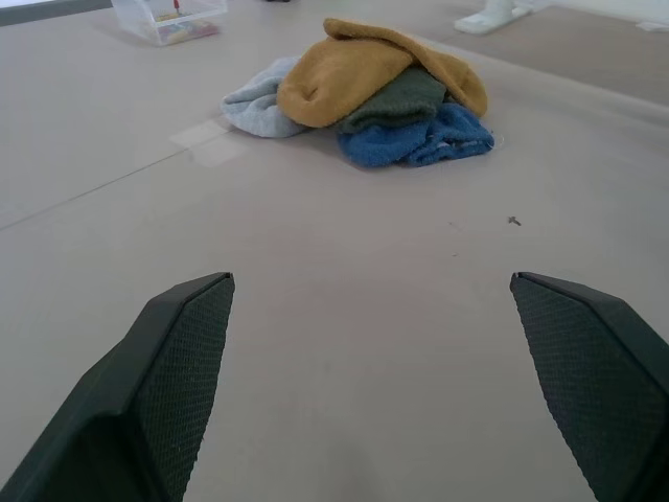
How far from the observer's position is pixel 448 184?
10.73 inches

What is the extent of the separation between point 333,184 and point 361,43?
0.132 m

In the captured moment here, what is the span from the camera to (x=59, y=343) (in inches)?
6.91

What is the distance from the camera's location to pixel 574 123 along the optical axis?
33.9 centimetres

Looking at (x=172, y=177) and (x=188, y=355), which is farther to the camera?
(x=172, y=177)

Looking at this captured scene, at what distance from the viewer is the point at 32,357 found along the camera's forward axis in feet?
0.558

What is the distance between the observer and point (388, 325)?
0.610 ft

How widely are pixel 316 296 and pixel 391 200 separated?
92 millimetres

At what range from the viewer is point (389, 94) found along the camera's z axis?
11.53 inches

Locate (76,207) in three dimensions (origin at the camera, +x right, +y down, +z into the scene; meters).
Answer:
(-0.156, -0.028, 0.247)

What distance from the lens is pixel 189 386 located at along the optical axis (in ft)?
0.240

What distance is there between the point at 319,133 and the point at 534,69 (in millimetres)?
267

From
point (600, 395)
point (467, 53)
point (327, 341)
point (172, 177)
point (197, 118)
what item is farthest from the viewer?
point (467, 53)

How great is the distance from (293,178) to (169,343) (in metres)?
0.217

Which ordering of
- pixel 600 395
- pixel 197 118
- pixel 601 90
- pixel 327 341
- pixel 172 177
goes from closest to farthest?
pixel 600 395, pixel 327 341, pixel 172 177, pixel 197 118, pixel 601 90

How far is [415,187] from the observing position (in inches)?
10.59

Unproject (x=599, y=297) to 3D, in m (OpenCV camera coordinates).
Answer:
(0.049, 0.008, 0.076)

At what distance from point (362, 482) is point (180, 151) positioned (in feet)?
0.822

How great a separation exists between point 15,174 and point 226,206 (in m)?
0.151

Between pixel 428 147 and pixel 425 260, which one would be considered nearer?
pixel 425 260

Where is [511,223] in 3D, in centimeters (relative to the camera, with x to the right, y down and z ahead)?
(10.4, -1.8, 24.2)

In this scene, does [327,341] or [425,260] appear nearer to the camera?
[327,341]

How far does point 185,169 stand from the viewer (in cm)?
27.9
